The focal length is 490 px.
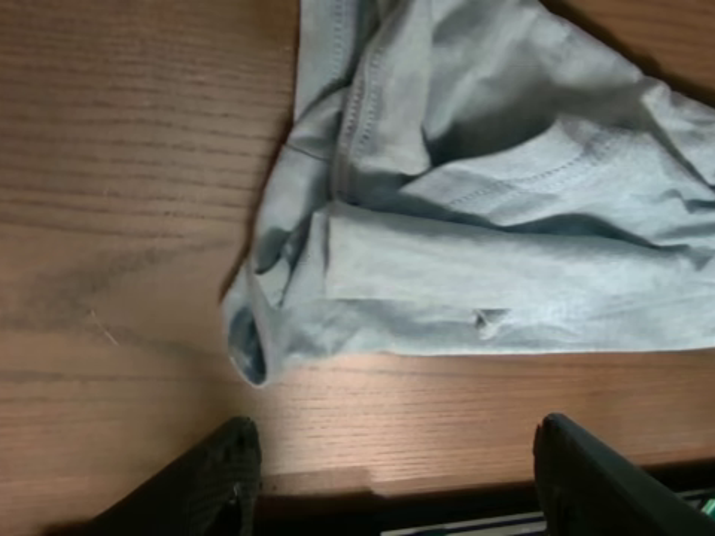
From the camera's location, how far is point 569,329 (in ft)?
0.886

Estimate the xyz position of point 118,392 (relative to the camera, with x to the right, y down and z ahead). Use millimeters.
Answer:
(-119, 63, 253)

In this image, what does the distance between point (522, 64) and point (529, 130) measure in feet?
0.091

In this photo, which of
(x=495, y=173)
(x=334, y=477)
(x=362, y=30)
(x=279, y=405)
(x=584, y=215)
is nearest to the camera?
(x=362, y=30)

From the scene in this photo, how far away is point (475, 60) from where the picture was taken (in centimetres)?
18.5

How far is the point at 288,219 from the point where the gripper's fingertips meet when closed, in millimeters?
130

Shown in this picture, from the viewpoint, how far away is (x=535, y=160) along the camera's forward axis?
19.7cm

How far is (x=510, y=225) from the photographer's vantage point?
0.225 meters

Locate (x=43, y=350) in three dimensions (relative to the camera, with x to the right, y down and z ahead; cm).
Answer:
(-14.4, 3.8, 23.4)

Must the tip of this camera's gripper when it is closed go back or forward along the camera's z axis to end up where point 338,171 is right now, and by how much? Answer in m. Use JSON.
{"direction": "forward", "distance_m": 0.106}

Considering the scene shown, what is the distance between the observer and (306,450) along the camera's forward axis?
295 mm

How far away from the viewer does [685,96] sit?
0.668ft

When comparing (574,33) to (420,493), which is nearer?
(574,33)

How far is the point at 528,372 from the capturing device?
0.286m

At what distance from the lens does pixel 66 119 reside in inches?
7.15

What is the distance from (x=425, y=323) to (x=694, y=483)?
0.303 m

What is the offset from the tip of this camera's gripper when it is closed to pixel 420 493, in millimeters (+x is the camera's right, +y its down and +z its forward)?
(37, 125, 241)

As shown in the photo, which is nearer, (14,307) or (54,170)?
(54,170)

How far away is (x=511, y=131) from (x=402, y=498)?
10.21 inches

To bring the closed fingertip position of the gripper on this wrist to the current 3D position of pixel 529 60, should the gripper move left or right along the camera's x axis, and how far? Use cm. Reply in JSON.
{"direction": "right", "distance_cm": 6.2}

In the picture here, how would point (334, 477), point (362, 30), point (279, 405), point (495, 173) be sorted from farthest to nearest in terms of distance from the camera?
point (334, 477) → point (279, 405) → point (495, 173) → point (362, 30)

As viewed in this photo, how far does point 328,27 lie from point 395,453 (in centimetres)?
24.8

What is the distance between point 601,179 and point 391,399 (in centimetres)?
16.4

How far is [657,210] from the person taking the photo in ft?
0.755

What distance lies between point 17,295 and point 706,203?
0.330 metres

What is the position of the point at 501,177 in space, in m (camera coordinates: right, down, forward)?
(0.062, -0.039, 0.204)
